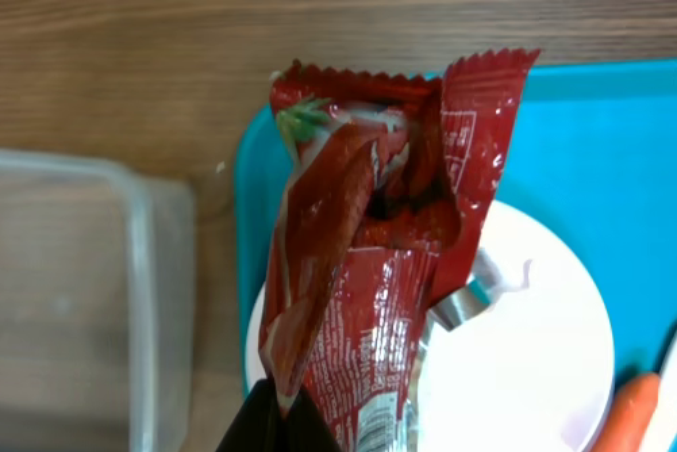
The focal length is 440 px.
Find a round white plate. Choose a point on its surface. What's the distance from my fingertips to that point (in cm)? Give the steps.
Where the fingertips would meet: at (277, 400), depth ≈ 9.5 cm
Round white plate: at (527, 252), depth ≈ 21.3 cm
Forward = object depth − fingertip depth = 21.3 − 9.5 = 11.8 cm
Right of the fingertips ≈ 12.1 cm
Down from the fingertips ≈ -3.0 cm
Straight-line distance = √(forward² + right² + down²) = √(11.8² + 12.1² + (-3.0)²) = 17.2 cm
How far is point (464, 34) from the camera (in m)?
0.225
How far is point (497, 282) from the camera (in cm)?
22.3
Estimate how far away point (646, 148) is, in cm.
21.8
